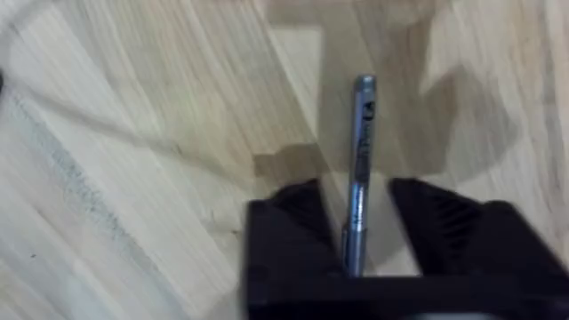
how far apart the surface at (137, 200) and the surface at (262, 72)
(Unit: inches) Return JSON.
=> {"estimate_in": 4.4}
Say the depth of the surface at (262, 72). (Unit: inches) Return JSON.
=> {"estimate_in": 7.0}
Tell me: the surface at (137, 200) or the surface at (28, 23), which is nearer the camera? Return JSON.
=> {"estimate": "surface at (28, 23)"}
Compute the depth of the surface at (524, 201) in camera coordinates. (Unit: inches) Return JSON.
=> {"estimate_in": 8.4}
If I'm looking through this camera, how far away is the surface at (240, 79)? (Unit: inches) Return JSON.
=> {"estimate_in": 7.0}
